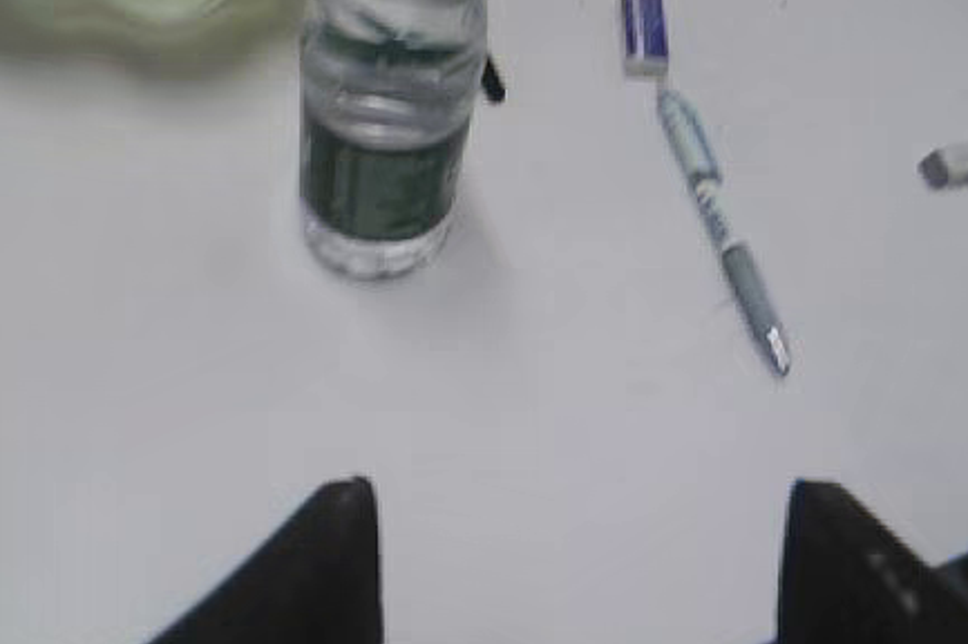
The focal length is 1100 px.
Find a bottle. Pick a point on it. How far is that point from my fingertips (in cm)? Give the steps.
Where the fingertips would meet: at (580, 586), depth ≈ 12.0 cm
Bottle: at (392, 36), depth ≈ 31.1 cm
Ahead = object depth − fingertip depth = 31.1 − 12.0 = 19.1 cm
Right of the fingertips ≈ -4.9 cm
Down from the fingertips ≈ -9.9 cm
Total distance = √(ahead² + right² + down²) = √(19.1² + (-4.9)² + (-9.9)²) = 22.1 cm
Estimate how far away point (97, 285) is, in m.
0.39
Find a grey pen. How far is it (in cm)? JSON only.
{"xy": [676, 112], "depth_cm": 48.3}
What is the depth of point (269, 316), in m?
0.40
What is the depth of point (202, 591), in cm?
33.8
